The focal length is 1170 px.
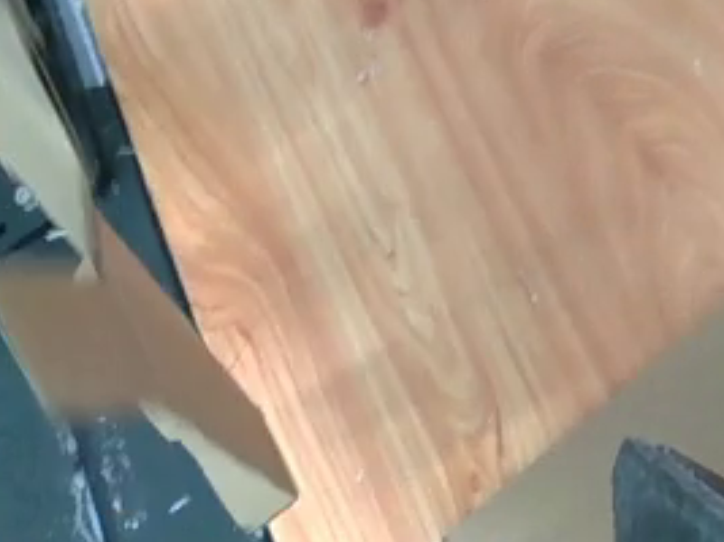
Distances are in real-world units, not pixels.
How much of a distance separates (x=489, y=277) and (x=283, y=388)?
0.084 meters

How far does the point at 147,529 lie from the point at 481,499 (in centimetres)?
12.9

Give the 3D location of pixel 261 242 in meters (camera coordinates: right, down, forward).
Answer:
(-0.039, -0.010, 0.442)

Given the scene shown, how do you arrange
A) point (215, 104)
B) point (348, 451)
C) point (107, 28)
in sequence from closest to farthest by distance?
1. point (348, 451)
2. point (215, 104)
3. point (107, 28)

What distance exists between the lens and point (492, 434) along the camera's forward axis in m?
0.378

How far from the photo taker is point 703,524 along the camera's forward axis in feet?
0.380

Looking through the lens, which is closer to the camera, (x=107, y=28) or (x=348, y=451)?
(x=348, y=451)

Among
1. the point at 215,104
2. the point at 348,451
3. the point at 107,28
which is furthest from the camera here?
the point at 107,28

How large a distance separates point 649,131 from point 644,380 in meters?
0.083

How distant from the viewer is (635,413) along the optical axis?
1.178 ft

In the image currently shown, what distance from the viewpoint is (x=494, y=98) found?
41.6 cm

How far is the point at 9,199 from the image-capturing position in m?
0.500

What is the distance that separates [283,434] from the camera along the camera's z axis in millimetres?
411

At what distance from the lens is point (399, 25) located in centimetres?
44.3

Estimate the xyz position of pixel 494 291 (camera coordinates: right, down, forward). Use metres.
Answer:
(0.043, 0.007, 0.393)

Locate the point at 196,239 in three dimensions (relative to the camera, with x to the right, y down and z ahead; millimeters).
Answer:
(-66, -12, 457)

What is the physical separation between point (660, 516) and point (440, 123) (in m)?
0.306

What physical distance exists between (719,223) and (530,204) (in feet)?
0.203

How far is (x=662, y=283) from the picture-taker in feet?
1.209

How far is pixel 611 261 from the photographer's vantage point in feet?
1.242

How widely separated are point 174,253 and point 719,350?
0.694ft
